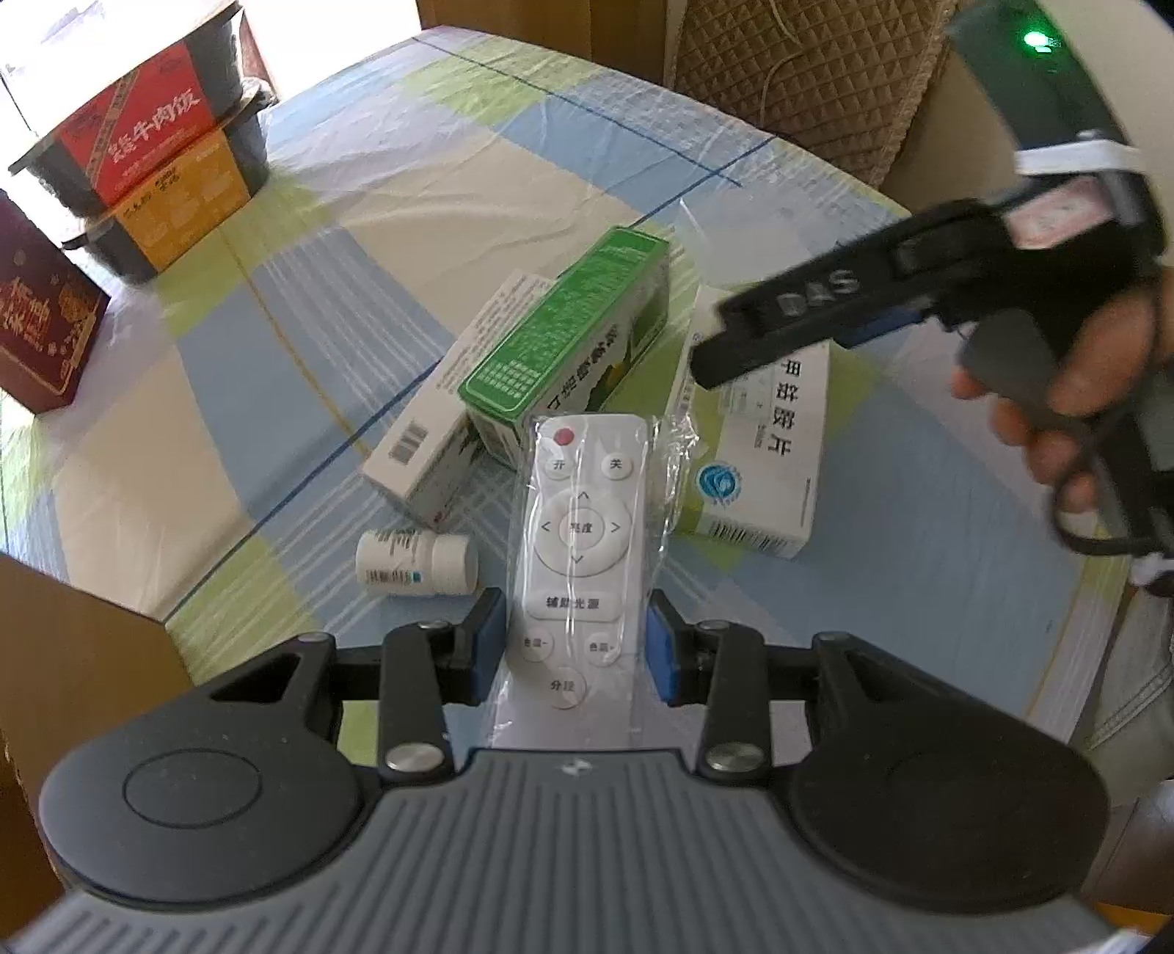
The real-world width of the small white pill bottle @ (415, 563) is close to twenty-seven millimetres.
From the lens, the green box @ (573, 338) is about two hundred nine millimetres away.
In terms of distance to the camera, between the white remote @ (584, 529) and the small white pill bottle @ (415, 563) the larger belongs to the small white pill bottle.
The distance of the small white pill bottle @ (415, 563) from the long white box @ (434, 434) is about fifty-two millimetres.
